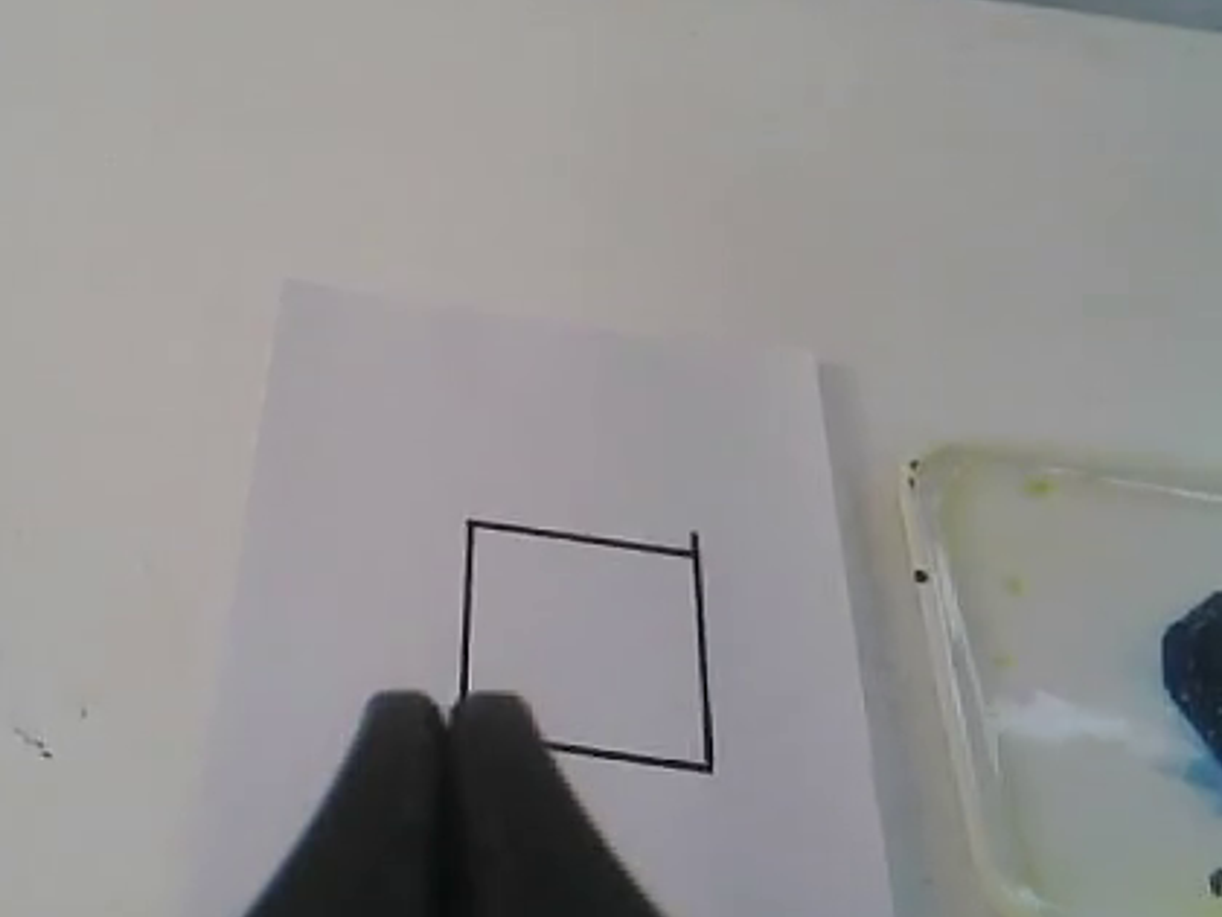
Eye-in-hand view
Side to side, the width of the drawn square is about 8.1 cm.
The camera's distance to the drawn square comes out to 47.4 cm.
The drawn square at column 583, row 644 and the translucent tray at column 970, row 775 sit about 13.1 cm from each other.
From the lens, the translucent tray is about 46.7 cm away.
